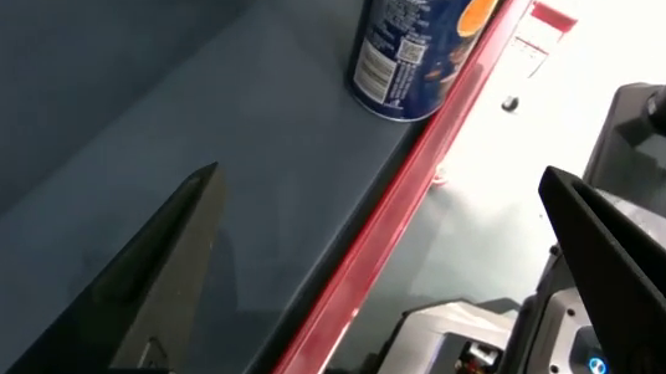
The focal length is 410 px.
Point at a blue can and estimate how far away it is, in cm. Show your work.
Location: (416, 40)
Edge pixels: (370, 3), (468, 52)
Span in the image = sqrt((468 - 370)**2 + (52 - 3)**2) = 110 px
True span ~ 6.1 cm
Distance from the camera = focal length * true span / span in the image = 410 * 6.1 / 110 = 22.7 cm
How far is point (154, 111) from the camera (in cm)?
23.6
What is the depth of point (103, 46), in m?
0.253
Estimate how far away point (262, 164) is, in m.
0.229
